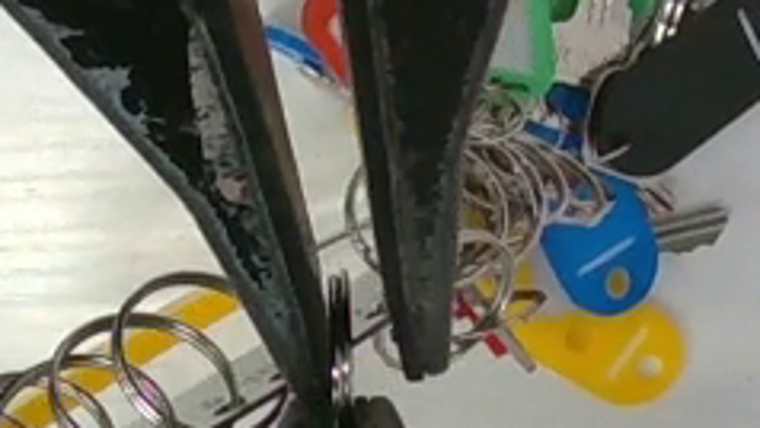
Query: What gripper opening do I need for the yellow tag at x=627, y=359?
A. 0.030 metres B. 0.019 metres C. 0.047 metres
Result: B.
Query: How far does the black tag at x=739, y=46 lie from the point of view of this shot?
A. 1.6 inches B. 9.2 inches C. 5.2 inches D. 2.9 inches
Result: B.
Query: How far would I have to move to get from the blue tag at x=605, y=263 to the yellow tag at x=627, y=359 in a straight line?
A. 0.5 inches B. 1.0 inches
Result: B.
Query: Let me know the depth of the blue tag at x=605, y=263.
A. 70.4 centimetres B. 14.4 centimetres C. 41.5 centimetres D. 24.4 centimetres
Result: D.
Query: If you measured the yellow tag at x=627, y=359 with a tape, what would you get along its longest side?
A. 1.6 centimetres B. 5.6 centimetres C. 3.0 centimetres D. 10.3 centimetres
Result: C.
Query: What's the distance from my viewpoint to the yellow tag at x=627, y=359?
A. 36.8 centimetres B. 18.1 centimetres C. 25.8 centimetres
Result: C.
